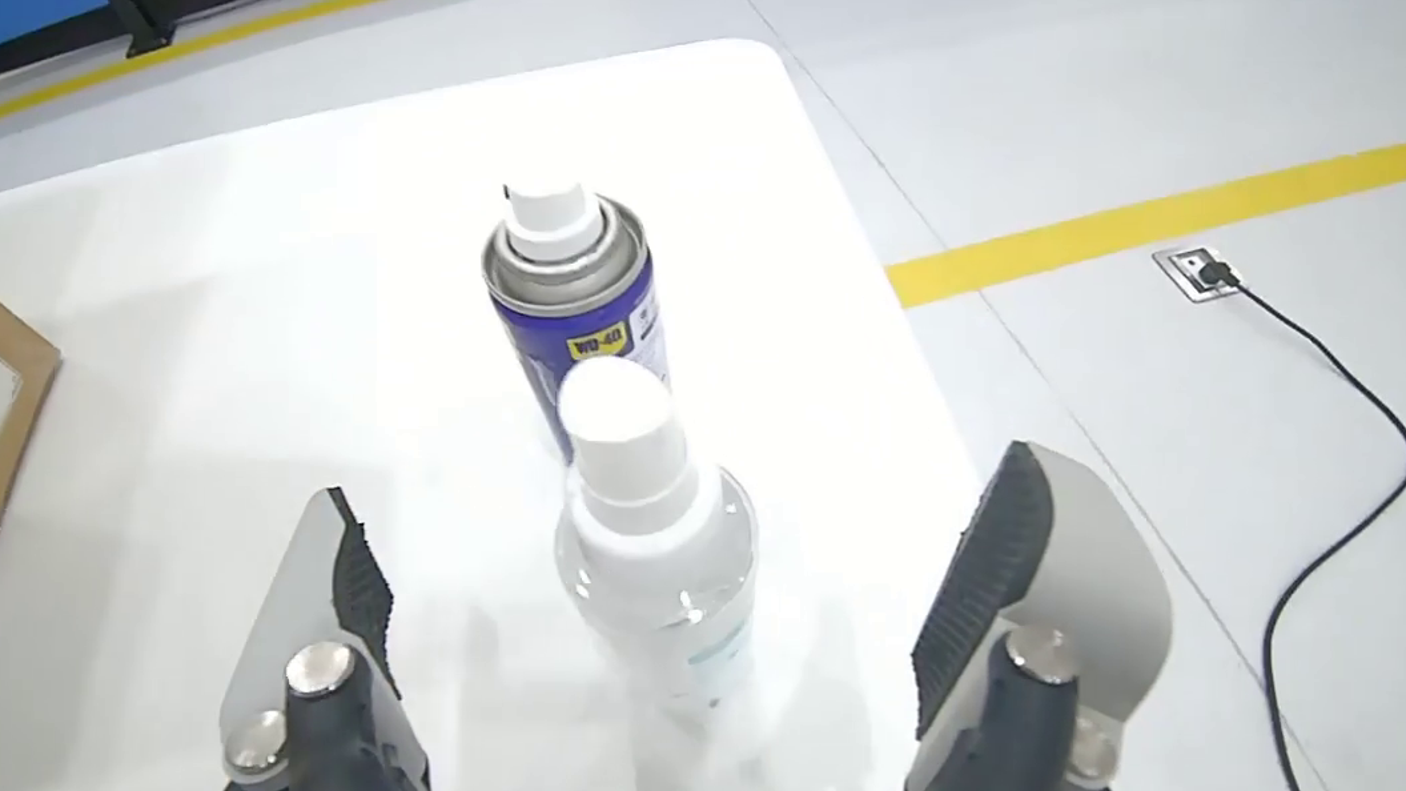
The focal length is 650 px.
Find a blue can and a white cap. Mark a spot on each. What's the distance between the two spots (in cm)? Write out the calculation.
Blue can: pixel (575, 308), depth ~ 16.0 cm
White cap: pixel (551, 225), depth ~ 14.7 cm
Gap in the image plane ~ 1.7 cm
Depth gap = 16.0 - 14.7 = 1.3 cm
Straight-line distance = sqrt(gap in the image plane**2 + depth gap**2) = sqrt(1.7**2 + 1.3**2) = 2.1 cm
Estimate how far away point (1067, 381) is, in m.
0.959
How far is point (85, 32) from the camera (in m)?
1.718
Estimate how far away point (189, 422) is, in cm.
26.6
